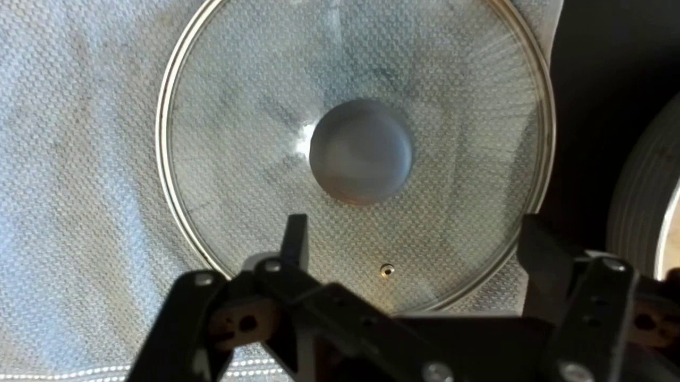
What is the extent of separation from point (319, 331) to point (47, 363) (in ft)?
1.068

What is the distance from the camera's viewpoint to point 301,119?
0.890 feet

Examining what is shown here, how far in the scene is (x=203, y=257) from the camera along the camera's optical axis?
28.6 centimetres

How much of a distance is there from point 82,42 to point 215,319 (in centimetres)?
25.0

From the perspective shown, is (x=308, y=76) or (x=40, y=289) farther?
(x=40, y=289)

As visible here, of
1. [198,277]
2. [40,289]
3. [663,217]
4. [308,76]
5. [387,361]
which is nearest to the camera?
[387,361]

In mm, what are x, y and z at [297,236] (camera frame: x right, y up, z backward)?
(-16, -16, -136)

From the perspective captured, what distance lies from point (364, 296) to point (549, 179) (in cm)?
15.8

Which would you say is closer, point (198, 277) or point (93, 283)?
point (198, 277)

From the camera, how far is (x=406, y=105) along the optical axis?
269 millimetres

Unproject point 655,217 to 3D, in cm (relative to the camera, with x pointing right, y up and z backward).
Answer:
(17.6, -1.4, -21.9)

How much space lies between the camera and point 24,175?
0.907 feet

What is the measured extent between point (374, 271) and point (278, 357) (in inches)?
7.22

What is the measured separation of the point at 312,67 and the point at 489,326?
0.215 m

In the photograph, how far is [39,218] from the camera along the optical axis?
0.282 metres

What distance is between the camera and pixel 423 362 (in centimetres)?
7.2

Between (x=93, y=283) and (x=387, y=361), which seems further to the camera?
(x=93, y=283)

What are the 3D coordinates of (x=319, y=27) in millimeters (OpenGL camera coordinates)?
(-15, 110, -261)

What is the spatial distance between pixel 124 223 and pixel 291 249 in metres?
0.211

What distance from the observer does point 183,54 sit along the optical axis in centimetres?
25.8

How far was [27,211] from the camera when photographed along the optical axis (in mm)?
281

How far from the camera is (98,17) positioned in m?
0.257

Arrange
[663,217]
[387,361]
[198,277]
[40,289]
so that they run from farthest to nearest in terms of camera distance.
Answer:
[40,289] → [663,217] → [198,277] → [387,361]
